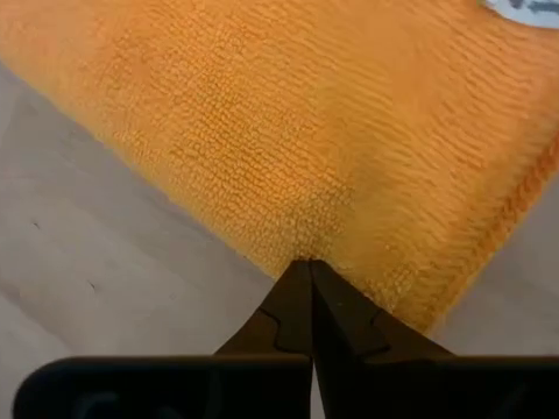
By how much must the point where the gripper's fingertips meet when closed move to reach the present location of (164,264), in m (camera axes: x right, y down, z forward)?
(-0.047, -0.001, 0.012)

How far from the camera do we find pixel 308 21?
10.6 cm

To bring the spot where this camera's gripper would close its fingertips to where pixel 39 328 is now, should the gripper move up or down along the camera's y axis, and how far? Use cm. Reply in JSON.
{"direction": "down", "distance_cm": 2.4}

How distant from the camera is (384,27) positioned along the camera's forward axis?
0.100m

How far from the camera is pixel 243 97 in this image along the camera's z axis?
0.361ft

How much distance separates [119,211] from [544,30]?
130mm

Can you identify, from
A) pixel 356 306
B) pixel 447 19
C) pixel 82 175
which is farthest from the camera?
pixel 82 175

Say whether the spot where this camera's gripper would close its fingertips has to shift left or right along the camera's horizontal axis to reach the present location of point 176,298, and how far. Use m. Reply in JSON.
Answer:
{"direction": "left", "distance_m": 0.043}

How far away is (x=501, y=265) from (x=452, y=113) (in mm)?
41

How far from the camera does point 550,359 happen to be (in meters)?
0.037

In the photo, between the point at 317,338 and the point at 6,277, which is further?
the point at 6,277

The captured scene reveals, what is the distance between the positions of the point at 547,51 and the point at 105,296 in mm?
145

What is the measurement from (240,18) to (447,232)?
8.4 cm

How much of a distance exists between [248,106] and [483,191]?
0.220 feet

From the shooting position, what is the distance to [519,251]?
9.6 centimetres

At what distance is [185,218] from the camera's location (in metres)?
0.118

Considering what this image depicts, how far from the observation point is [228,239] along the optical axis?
0.113 m

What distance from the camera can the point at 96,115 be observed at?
12.4 cm

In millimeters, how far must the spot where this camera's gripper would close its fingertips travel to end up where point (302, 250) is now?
9

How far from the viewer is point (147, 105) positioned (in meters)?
0.118

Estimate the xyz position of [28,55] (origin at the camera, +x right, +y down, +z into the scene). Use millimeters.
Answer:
(-87, -53, 130)

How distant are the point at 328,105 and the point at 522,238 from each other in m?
0.061

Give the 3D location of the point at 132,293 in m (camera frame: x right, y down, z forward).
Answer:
(-0.049, 0.028, 0.124)

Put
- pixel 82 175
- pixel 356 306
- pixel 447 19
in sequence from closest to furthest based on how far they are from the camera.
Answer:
pixel 356 306 → pixel 447 19 → pixel 82 175

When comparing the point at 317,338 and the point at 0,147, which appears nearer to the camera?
the point at 317,338

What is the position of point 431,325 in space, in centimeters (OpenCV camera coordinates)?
(4.0, 3.1, 9.9)

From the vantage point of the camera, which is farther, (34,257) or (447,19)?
(34,257)
